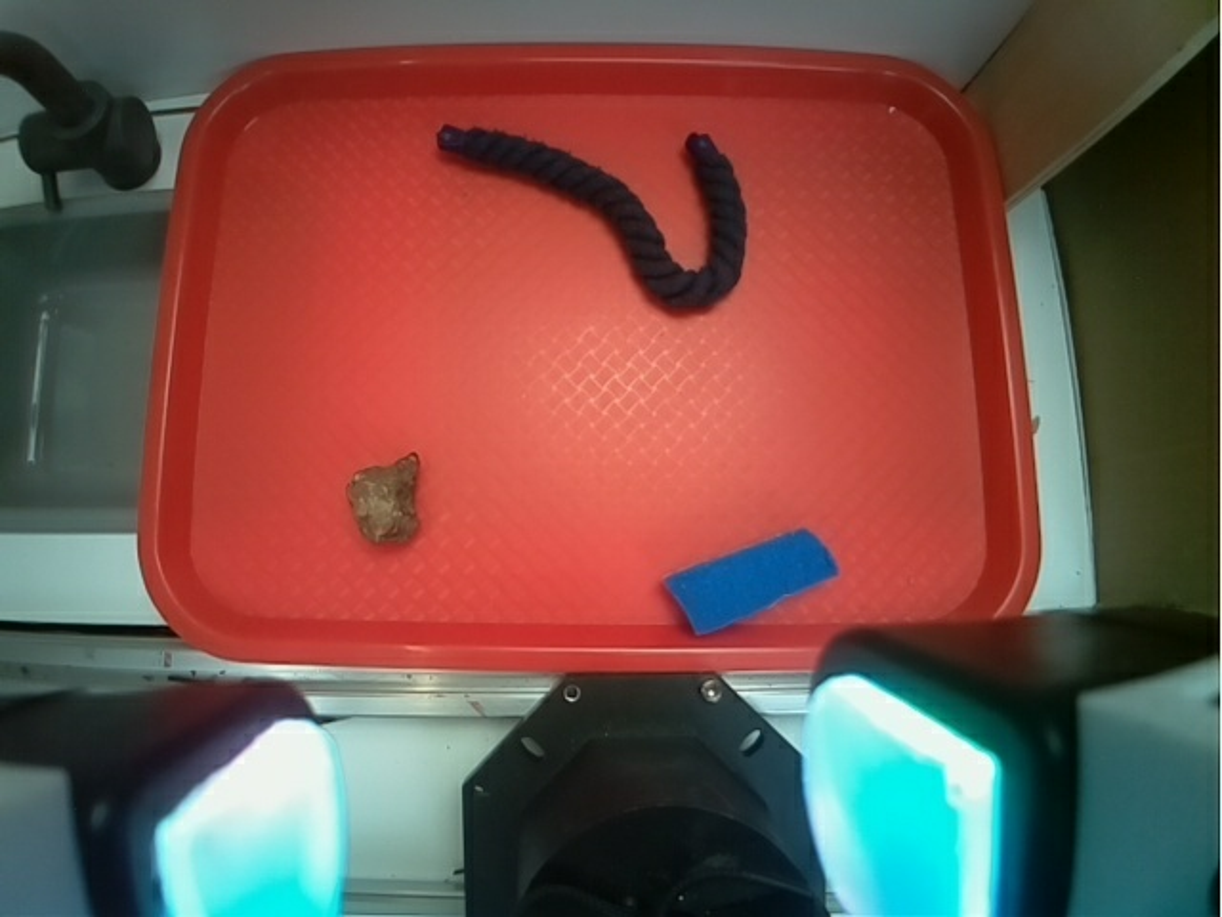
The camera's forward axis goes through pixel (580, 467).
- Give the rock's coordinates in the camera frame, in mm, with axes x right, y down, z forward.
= (-80, 13, 259)
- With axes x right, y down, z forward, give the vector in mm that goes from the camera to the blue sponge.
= (75, 49, 278)
